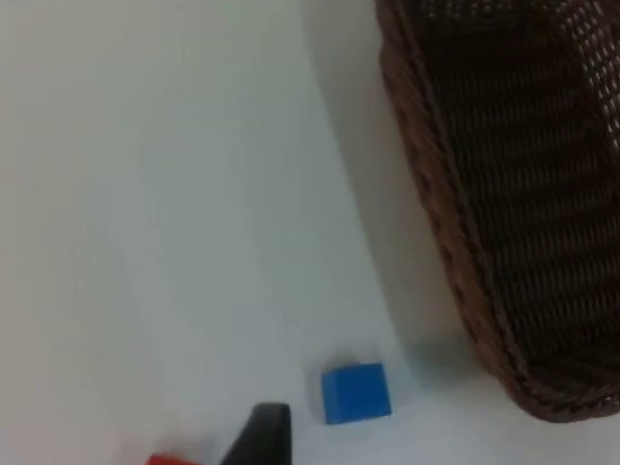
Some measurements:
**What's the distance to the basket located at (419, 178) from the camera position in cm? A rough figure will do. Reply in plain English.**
The depth is 43 centimetres.

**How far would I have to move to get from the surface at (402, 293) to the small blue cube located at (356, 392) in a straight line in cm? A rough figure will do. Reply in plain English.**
~8 centimetres

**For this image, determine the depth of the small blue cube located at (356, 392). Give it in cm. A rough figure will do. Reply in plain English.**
Somewhere near 36 centimetres.

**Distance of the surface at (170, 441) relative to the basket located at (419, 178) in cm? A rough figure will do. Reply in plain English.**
21 centimetres or so.

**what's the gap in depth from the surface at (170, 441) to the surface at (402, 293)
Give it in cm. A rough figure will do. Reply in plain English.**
About 6 centimetres further away.

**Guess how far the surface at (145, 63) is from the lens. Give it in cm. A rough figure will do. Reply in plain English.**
43 centimetres or so.

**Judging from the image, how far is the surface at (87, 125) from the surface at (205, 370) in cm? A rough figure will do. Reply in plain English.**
Roughly 16 centimetres.

